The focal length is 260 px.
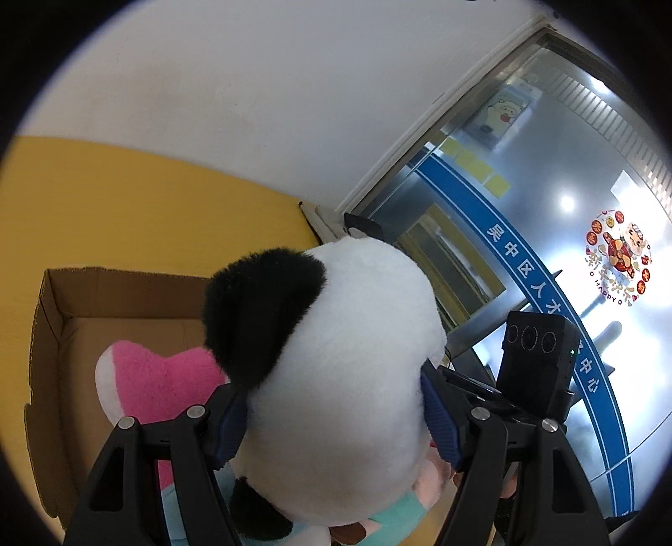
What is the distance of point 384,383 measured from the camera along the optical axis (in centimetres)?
8.9

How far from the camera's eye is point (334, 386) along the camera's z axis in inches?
3.36

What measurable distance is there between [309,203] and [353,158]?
0.212 metres

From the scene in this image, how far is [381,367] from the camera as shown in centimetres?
9.1

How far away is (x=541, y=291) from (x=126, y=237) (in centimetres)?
97.4

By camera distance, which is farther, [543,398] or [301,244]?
[301,244]

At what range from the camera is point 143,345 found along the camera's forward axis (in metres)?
0.223

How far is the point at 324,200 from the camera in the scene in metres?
0.875

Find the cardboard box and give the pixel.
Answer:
[55, 336]

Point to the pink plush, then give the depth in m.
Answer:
(159,386), 0.133 m

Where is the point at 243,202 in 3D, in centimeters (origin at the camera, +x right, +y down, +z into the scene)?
(-22.5, -20.9, 56.2)

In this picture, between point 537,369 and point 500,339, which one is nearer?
point 537,369

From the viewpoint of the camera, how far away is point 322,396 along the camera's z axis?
0.085m

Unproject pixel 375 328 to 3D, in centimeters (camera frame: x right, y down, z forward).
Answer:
(1.4, 1.5, 9.6)

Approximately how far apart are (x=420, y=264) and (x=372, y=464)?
85.0 centimetres

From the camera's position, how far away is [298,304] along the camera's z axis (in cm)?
9.2

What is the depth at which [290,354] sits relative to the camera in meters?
0.089

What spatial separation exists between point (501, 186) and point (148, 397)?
95.0 cm

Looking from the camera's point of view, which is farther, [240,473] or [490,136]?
[490,136]

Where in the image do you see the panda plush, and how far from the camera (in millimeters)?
[336,378], 86 millimeters
